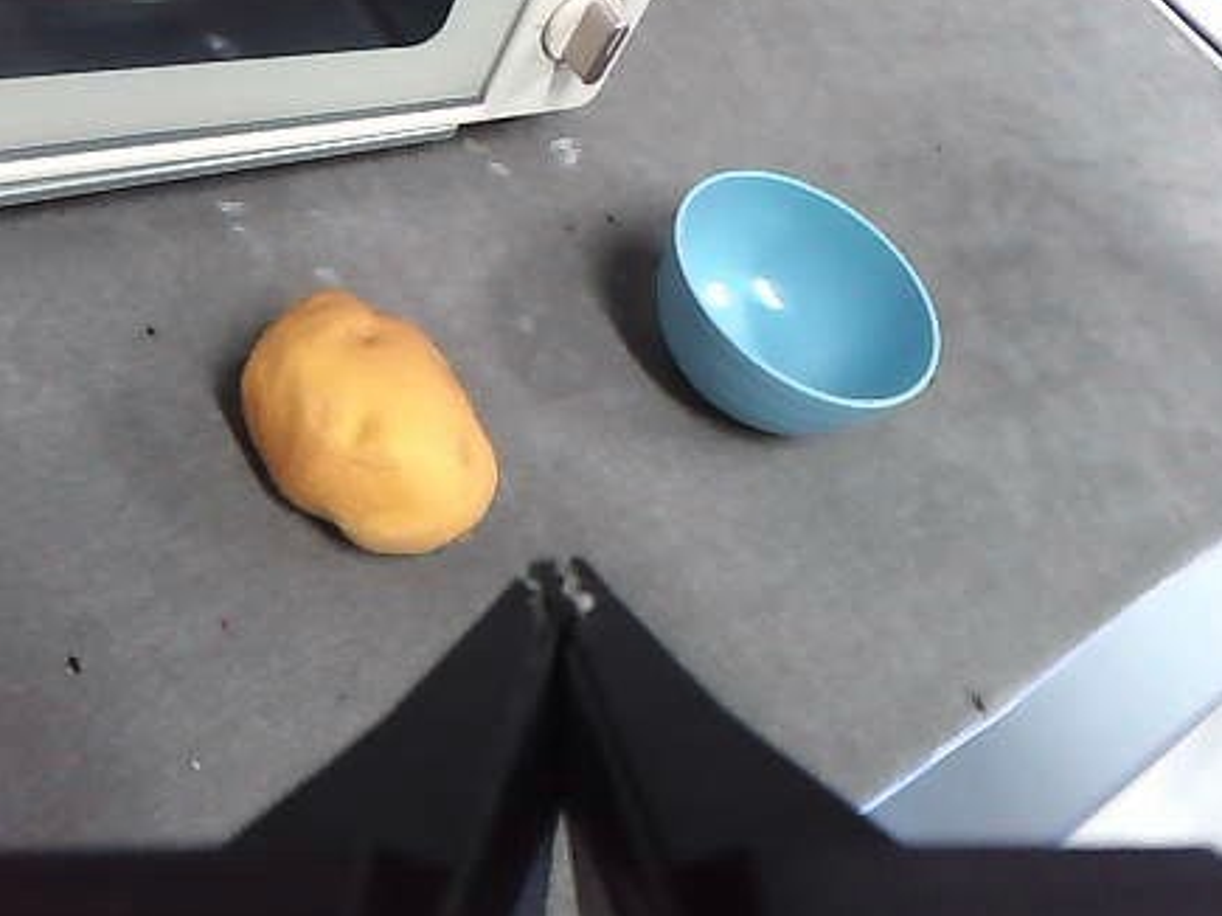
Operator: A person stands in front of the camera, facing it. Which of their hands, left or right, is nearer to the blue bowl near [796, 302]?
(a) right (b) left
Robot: (b)
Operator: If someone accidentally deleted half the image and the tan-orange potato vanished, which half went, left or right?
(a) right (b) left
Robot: (b)
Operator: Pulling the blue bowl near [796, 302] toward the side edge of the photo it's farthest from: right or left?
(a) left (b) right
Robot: (a)
